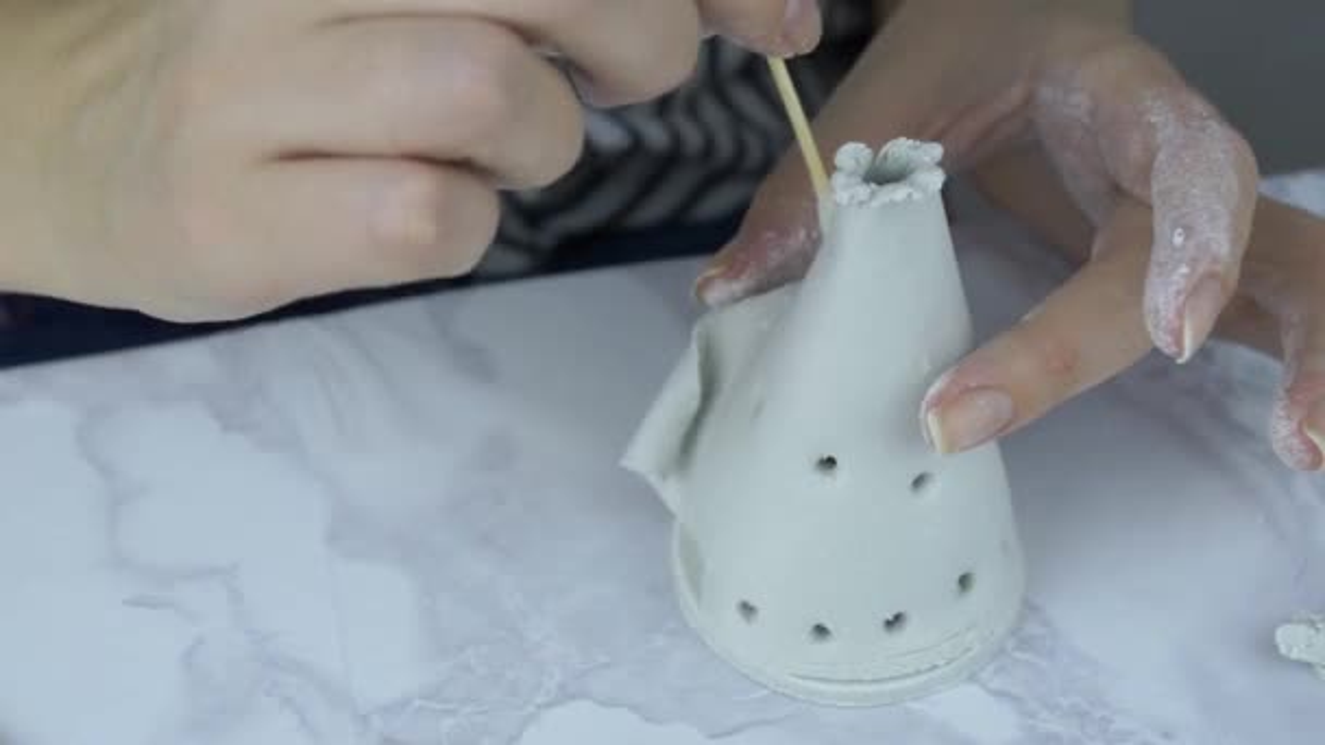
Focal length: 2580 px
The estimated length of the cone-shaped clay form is 120 millimeters.
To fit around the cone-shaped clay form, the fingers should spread 81 millimeters.
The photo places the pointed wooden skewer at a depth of 562 millimeters.
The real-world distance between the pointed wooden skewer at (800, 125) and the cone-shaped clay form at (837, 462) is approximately 74 millimeters.
